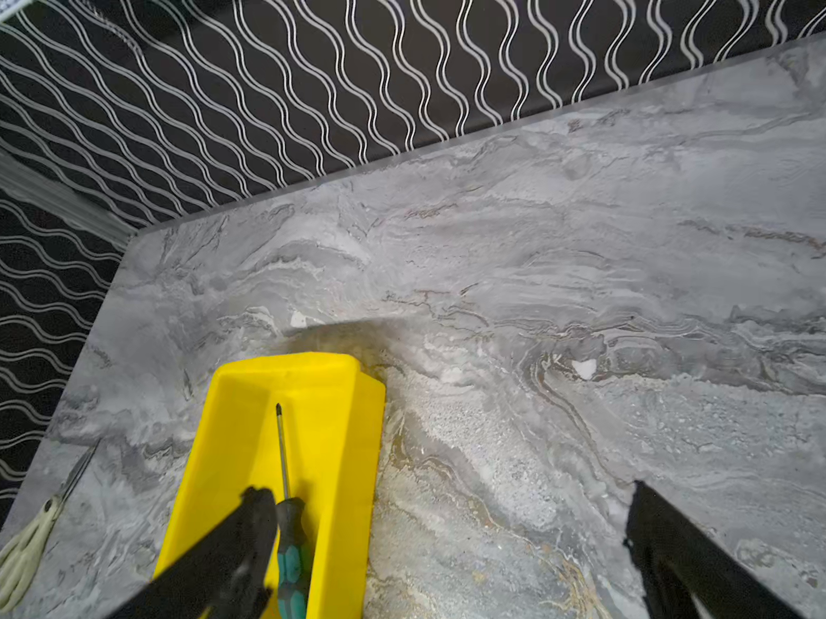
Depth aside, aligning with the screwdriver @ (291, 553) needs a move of 14.7 centimeters to the left and 24.2 centimeters down.
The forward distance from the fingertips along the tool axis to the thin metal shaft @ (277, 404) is 25.3 centimeters.
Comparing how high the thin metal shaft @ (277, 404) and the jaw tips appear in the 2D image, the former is higher.
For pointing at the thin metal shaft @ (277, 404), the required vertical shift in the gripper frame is down.
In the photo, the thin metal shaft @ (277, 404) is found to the left of the gripper.
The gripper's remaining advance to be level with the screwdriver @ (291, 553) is 13.1 centimeters.
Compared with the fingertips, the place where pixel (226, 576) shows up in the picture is lower.
